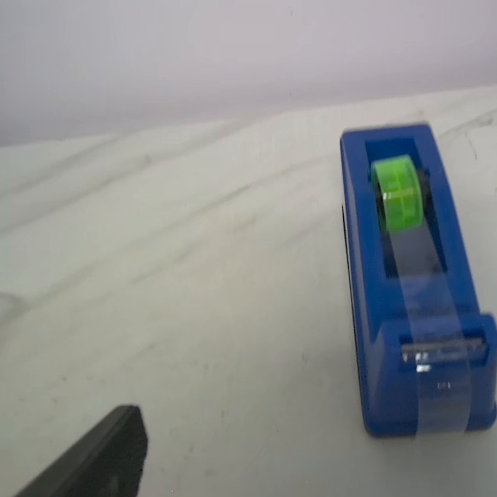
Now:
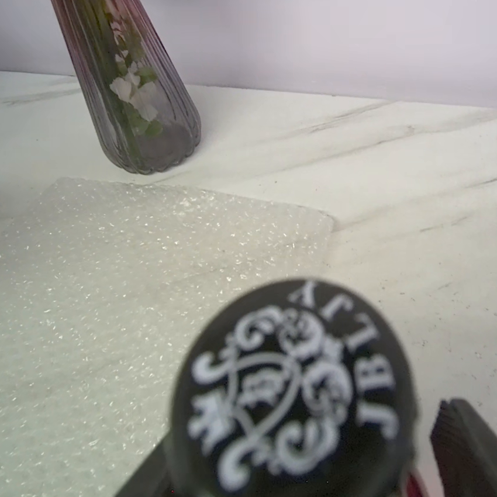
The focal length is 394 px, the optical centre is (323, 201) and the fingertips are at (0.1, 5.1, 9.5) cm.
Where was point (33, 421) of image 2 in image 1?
out of view
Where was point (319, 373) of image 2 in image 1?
out of view
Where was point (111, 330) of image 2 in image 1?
out of view
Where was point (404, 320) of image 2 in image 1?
[83, 417]
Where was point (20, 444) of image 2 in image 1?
out of view
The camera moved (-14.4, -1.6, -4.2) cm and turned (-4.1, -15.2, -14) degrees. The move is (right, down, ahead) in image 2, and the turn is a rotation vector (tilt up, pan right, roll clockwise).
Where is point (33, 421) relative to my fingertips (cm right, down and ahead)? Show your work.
In image 1: out of view, so can't triangulate
Depth by eye ~ 25.1 cm
Right of the camera ~ -18.5 cm
Down from the camera ~ 13.1 cm
From the fingertips = (right, down, depth) - fingertips = (-18.5, 13.1, 25.1) - (0.1, 5.1, 9.5) = (-18.6, 8.0, 15.6) cm
Between the fingers? no
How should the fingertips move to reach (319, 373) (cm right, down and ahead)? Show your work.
In image 1: out of view, so can't triangulate
Depth by eye ~ 6.2 cm
Right of the camera ~ -0.1 cm
Down from the camera ~ 2.5 cm
From the fingertips = (right, down, depth) - fingertips = (-0.1, 2.5, 6.2) - (0.1, 5.1, 9.5) = (-0.2, -2.6, -3.3) cm
Between the fingers? no
